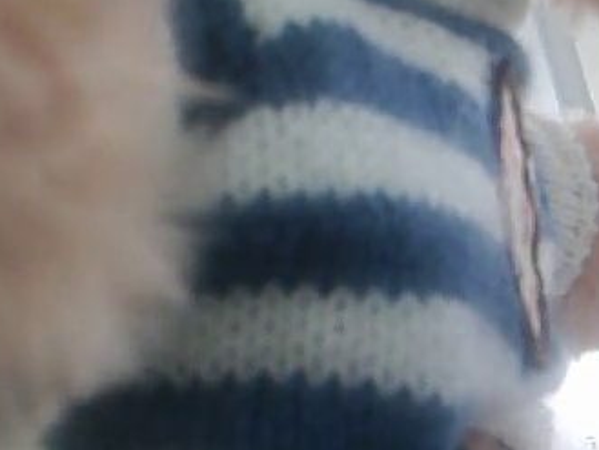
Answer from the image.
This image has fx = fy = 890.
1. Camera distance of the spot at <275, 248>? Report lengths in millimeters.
76 millimetres
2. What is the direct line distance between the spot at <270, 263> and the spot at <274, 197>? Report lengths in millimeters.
6 millimetres
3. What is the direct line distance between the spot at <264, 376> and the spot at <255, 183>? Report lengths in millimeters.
16 millimetres
